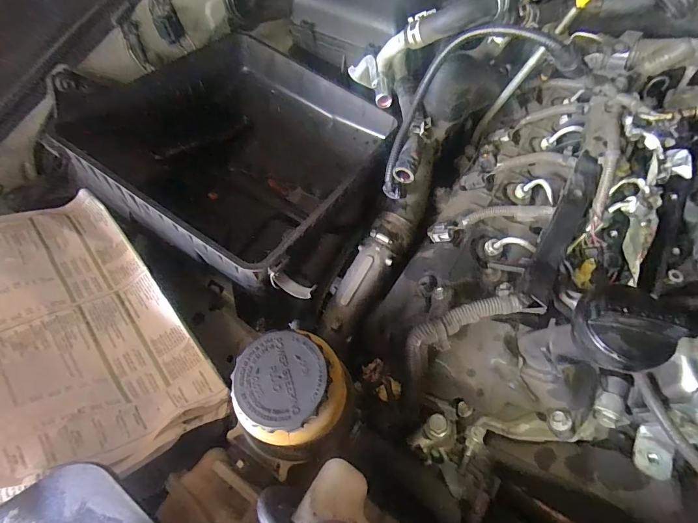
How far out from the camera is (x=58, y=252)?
415 mm

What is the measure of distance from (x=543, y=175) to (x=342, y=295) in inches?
11.70

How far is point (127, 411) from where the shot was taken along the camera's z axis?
325 millimetres

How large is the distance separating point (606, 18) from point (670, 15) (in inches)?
2.64

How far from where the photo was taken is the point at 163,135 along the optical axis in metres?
0.56

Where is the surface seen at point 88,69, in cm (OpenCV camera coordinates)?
(-33.8, -24.9, 48.8)

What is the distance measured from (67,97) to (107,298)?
0.911 ft

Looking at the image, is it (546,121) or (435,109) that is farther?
(546,121)

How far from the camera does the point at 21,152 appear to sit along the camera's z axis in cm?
46.0

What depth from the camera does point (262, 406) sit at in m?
0.24

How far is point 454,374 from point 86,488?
283 millimetres

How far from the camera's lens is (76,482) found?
24.2 cm

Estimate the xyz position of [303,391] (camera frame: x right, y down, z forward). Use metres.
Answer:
(-0.030, 0.085, 0.246)

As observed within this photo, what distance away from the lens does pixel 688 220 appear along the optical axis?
0.47 m

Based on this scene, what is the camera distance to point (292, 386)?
24.9 cm

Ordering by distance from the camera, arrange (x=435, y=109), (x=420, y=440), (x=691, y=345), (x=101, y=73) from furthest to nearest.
(x=101, y=73) → (x=435, y=109) → (x=420, y=440) → (x=691, y=345)

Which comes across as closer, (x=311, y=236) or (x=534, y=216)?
(x=534, y=216)

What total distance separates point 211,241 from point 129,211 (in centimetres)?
14.5

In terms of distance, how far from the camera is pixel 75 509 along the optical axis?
0.764 feet

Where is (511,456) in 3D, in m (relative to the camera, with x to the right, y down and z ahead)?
(0.150, 0.180, 0.347)

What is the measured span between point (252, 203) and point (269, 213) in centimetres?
3.1

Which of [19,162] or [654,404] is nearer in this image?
[654,404]

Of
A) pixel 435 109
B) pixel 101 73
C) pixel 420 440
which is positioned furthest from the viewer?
pixel 101 73
